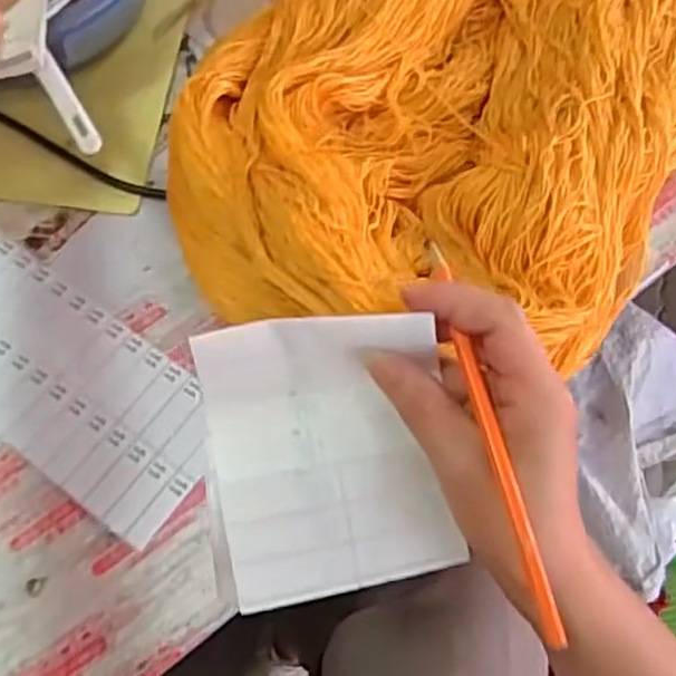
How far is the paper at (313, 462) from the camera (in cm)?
32.4
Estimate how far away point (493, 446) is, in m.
0.301
